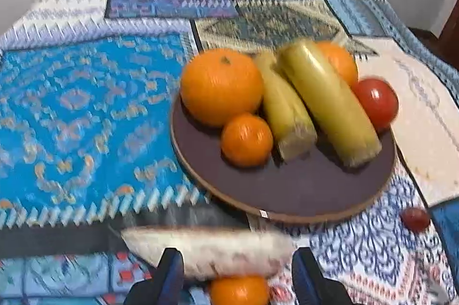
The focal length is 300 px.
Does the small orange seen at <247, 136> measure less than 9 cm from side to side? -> yes
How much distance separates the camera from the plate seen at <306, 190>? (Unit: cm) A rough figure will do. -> approx. 22 cm
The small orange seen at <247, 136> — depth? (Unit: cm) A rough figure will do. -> approx. 21 cm
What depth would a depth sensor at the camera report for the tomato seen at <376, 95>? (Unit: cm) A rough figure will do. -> approx. 22 cm
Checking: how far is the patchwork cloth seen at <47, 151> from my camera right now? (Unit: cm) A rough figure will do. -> approx. 21 cm
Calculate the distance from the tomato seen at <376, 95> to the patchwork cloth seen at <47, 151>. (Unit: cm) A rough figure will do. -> approx. 28 cm
